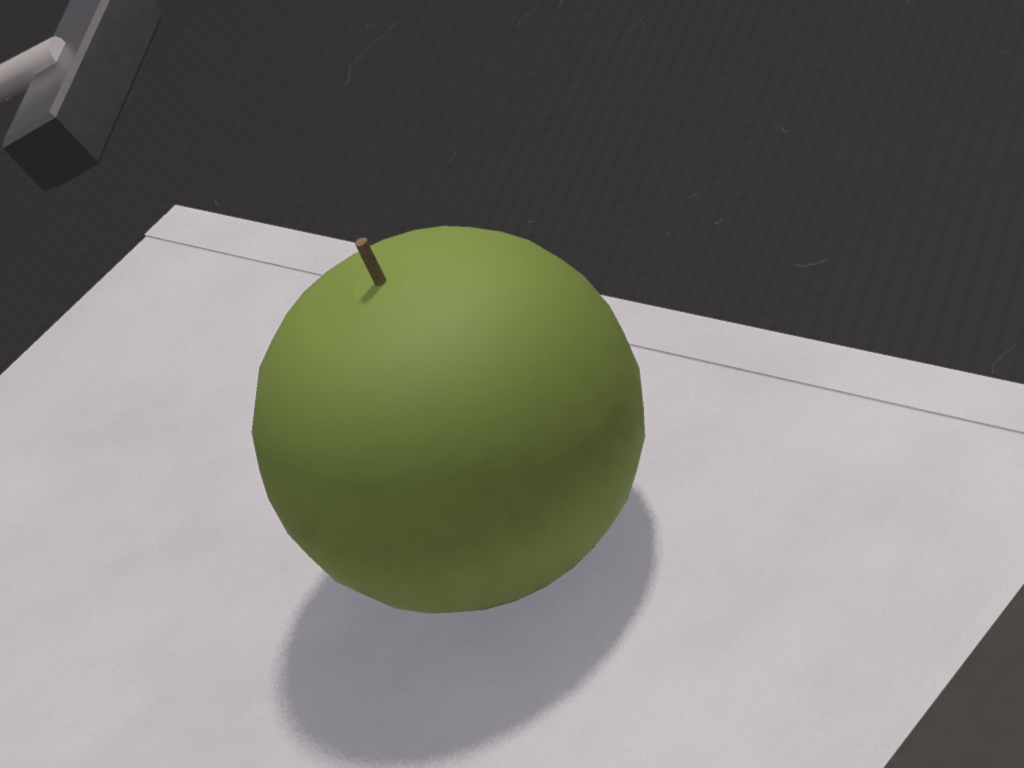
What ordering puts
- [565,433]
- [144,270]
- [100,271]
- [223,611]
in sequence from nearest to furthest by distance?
1. [565,433]
2. [223,611]
3. [144,270]
4. [100,271]

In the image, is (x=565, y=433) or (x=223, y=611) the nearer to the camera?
(x=565, y=433)

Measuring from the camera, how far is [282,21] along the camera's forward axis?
1613mm

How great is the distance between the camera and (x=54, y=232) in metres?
1.528

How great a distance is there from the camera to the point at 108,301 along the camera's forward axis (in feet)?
2.488

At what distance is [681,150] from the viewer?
1375 mm

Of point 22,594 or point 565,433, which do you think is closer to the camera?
point 565,433

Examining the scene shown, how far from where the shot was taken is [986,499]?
0.582 metres

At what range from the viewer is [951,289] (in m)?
1.223

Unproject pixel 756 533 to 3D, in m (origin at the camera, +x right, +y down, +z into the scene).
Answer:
(0.049, 0.030, 0.599)

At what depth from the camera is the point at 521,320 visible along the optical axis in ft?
1.879

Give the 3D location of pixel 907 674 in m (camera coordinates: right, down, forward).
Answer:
(0.073, 0.054, 0.553)

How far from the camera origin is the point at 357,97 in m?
1.521

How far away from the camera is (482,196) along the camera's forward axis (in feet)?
4.614

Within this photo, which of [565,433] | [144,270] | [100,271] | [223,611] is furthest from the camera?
[100,271]

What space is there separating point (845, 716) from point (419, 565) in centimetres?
8.7

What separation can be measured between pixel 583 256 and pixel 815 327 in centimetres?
14.2

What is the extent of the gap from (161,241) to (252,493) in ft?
0.397

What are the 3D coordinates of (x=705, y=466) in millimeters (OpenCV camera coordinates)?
(40, 17, 621)

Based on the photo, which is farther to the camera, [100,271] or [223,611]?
[100,271]

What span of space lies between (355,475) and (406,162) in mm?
895

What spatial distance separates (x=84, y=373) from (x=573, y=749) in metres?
0.215

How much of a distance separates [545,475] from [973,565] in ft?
0.273
